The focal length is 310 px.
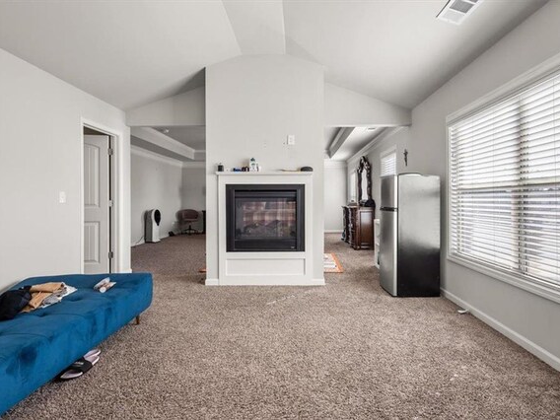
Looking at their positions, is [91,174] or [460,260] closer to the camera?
[460,260]

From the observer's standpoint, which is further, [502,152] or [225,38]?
[225,38]

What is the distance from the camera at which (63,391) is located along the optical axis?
1713mm

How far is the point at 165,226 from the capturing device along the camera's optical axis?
9.29 meters

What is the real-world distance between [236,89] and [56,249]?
273 centimetres

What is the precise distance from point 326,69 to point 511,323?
334 centimetres

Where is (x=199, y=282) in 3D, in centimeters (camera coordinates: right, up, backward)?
(-106, -96, -406)

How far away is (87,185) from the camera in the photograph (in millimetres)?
4264

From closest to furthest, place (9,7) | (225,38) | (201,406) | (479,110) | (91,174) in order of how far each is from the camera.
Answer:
(201,406) → (9,7) → (479,110) → (225,38) → (91,174)

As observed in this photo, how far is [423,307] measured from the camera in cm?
310

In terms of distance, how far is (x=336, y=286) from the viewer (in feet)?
12.6

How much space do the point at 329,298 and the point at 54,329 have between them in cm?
248

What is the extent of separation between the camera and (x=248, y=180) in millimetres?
3883

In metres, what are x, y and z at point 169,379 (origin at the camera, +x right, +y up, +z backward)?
(-0.66, -1.01, -1.83)

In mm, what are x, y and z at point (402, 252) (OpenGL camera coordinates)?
(1380, -481, -3429)

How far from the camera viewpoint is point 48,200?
3035 mm

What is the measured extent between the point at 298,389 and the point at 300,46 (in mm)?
3475

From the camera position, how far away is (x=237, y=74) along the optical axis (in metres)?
3.93

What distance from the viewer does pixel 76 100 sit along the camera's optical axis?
349 centimetres

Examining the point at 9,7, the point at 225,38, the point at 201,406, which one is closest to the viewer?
the point at 201,406

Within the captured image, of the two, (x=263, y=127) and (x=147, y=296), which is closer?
(x=147, y=296)

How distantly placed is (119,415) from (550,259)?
108 inches

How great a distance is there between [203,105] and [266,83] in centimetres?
109
